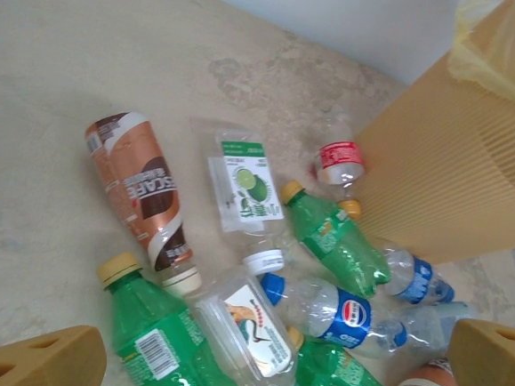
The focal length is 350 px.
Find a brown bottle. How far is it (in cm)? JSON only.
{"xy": [145, 191], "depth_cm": 28.5}
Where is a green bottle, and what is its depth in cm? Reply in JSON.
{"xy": [167, 356], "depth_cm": 24.0}
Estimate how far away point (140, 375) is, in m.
0.240
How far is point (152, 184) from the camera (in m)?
0.287
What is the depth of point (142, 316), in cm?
24.9
